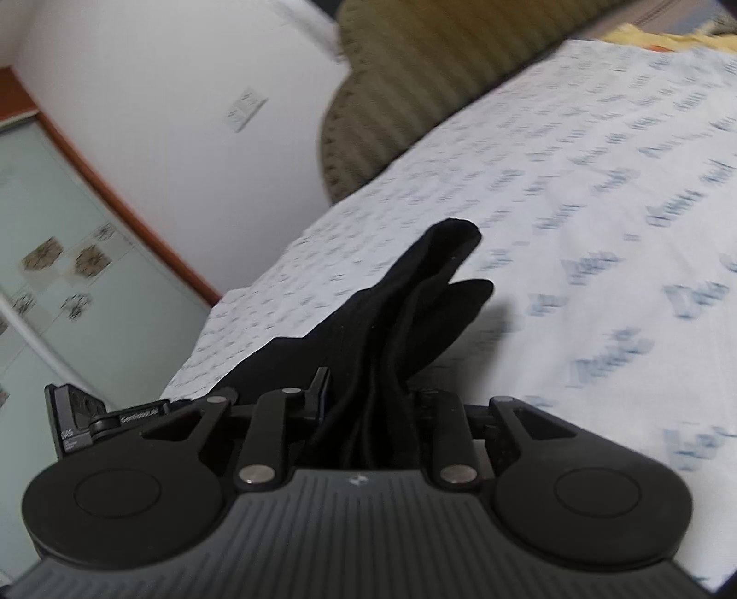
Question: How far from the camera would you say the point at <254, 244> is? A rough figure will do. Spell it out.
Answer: One hundred thirty-eight centimetres.

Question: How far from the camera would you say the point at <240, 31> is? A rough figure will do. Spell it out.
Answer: Eighty-seven centimetres.

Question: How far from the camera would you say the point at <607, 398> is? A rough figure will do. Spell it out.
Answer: Twelve centimetres.

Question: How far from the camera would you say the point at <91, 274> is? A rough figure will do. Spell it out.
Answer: One hundred fourteen centimetres.

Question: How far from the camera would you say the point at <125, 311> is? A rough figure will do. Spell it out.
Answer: One hundred twenty-three centimetres.

